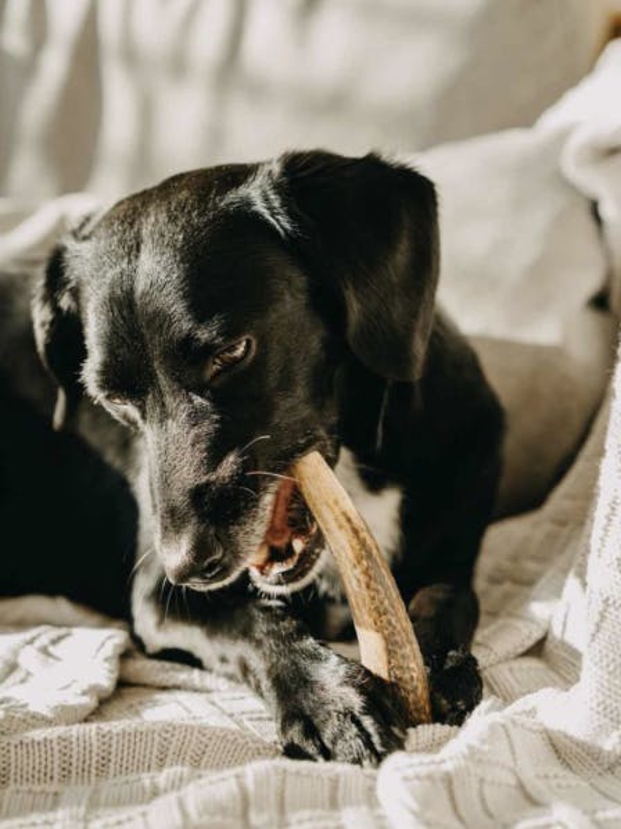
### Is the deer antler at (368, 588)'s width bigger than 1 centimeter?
yep

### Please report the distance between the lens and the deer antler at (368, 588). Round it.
about 76 centimeters

